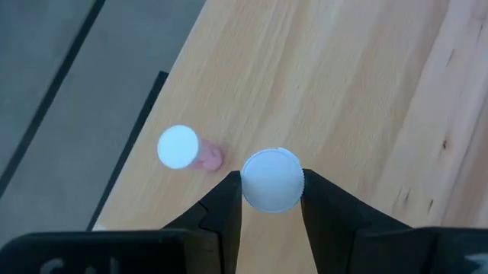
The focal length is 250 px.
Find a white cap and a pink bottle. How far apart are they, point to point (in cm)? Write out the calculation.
White cap: at (271, 173), depth ≈ 10.2 cm
Pink bottle: at (187, 151), depth ≈ 14.3 cm
Gap across the image ≈ 4.5 cm
Depth gap = 14.3 − 10.2 = 4.1 cm
Distance = √(gap across the image² + depth gap²) = √(4.5² + 4.1²) = 6.1 cm
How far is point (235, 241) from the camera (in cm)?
8.9
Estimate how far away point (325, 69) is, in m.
0.198
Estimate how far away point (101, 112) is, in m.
1.294
